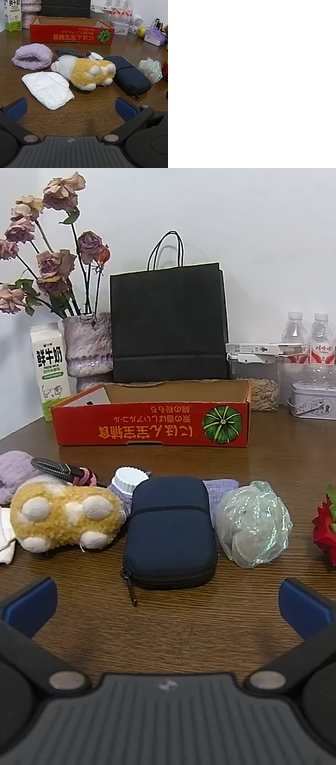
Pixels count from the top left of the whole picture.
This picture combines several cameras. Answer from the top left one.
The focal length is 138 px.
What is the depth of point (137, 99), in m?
0.252
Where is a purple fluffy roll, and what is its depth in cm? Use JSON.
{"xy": [32, 56], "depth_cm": 32.7}
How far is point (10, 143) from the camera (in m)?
0.051
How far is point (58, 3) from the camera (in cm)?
65.6
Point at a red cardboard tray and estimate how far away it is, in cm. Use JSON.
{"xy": [72, 32], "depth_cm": 49.6}
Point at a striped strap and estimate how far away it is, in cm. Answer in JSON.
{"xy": [67, 51], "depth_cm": 30.3}
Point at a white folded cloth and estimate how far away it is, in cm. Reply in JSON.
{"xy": [49, 89], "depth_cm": 25.1}
